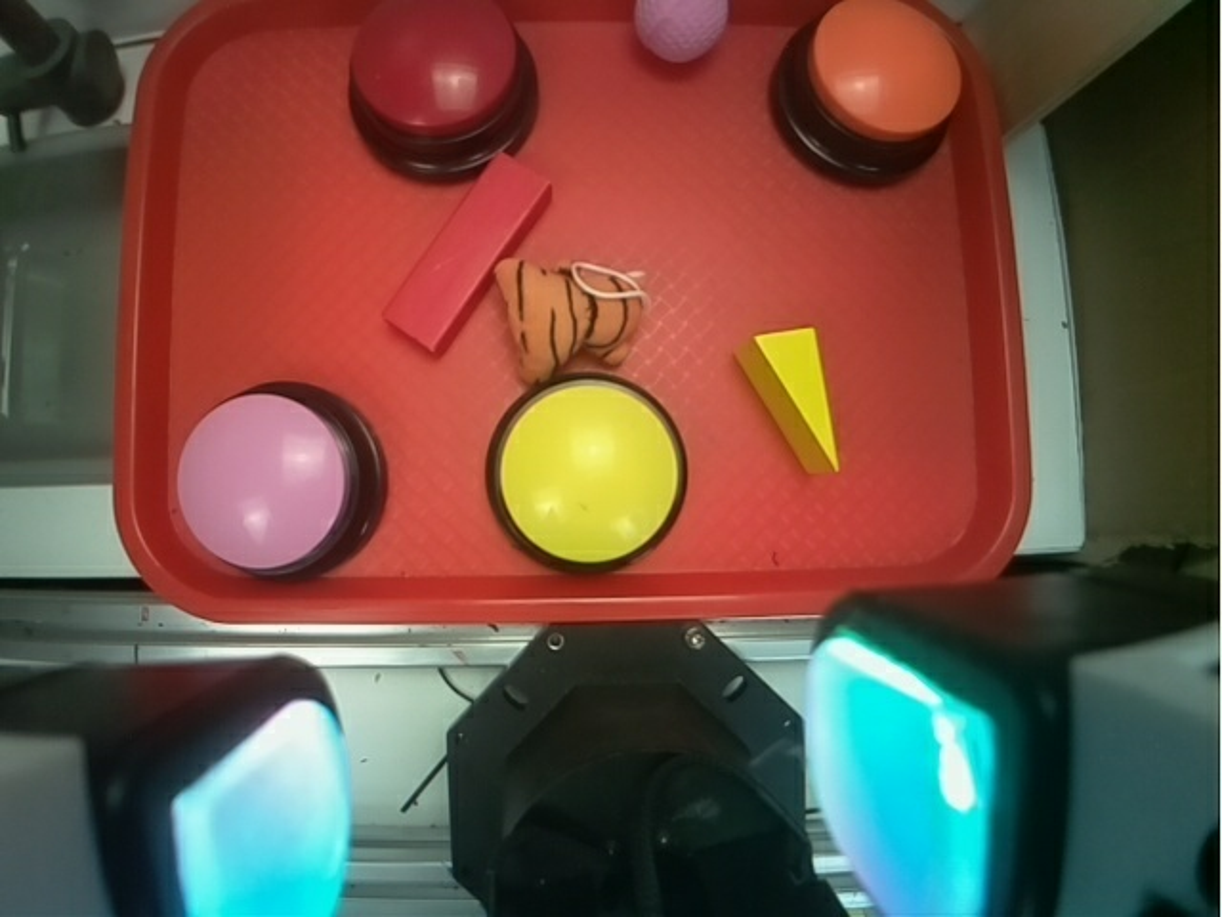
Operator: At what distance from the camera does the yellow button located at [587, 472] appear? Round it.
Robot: The camera is 25 centimeters from the yellow button located at [587, 472].
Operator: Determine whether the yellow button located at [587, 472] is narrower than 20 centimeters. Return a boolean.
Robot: True
